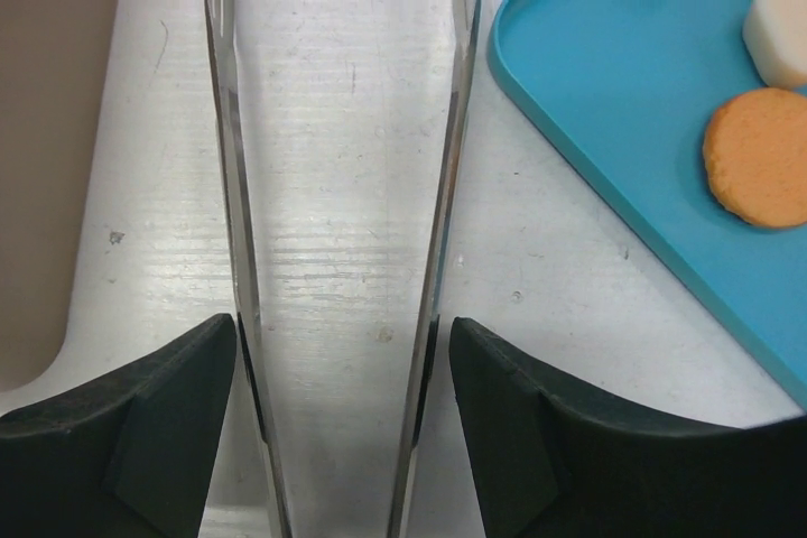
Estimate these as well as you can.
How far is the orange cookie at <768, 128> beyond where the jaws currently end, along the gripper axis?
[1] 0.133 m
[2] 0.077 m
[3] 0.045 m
[3] 0.045 m
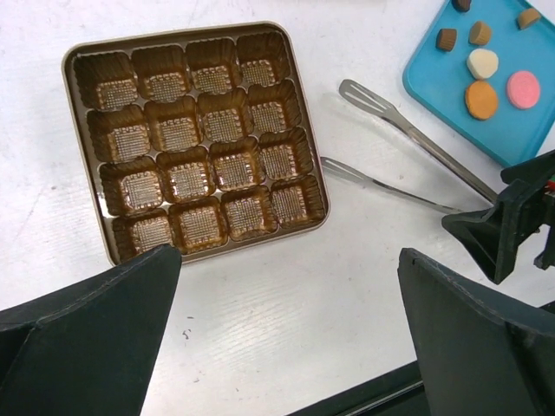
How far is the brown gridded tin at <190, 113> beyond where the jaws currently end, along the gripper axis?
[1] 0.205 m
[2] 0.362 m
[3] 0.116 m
[1] 0.205 m
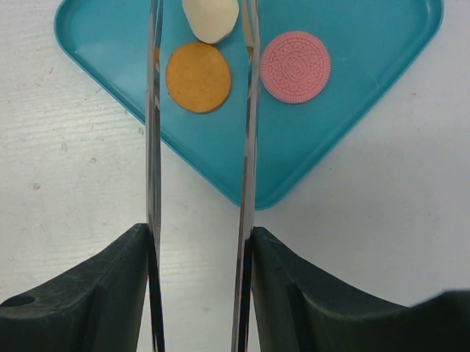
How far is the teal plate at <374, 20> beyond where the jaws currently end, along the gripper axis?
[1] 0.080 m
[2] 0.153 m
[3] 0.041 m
[2] 0.153 m
